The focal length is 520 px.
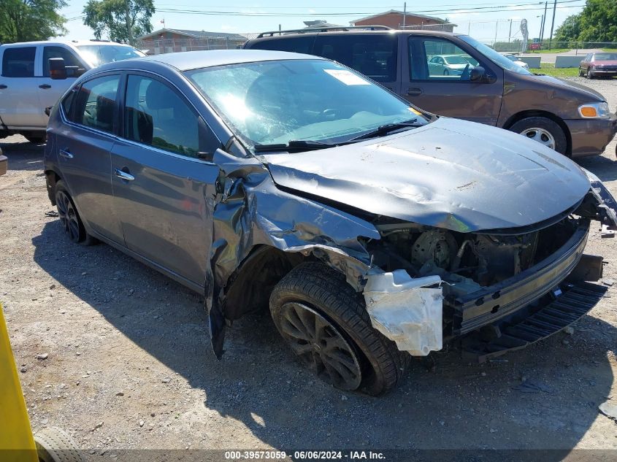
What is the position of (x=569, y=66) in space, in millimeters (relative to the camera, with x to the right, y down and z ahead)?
(16621, -10446, 32750)

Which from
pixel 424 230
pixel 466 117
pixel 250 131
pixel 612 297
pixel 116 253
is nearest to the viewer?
pixel 424 230

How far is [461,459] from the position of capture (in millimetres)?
2445

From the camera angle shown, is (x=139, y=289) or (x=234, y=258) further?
(x=139, y=289)

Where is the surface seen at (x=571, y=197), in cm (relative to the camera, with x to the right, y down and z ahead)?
(146, -19, 287)

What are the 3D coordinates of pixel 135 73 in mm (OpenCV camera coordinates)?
(-1293, -1178, 3848)

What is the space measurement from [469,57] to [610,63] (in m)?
20.1

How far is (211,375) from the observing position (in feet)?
10.4

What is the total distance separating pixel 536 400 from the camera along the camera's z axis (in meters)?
2.80

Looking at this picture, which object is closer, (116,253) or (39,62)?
(116,253)

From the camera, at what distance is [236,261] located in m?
2.91

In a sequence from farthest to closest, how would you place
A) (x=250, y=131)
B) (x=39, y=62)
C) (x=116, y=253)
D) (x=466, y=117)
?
(x=39, y=62) → (x=466, y=117) → (x=116, y=253) → (x=250, y=131)

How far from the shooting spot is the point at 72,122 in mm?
4664

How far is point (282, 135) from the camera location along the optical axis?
10.5 ft

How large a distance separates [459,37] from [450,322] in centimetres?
582

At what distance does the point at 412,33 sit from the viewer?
23.4 feet

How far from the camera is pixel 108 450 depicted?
266 cm

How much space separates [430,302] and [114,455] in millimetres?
1778

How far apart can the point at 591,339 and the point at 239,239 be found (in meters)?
2.33

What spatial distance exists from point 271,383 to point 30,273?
2.96 metres

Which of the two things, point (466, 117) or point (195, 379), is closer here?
point (195, 379)

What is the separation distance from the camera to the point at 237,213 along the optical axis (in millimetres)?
2871

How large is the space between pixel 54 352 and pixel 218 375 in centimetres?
122
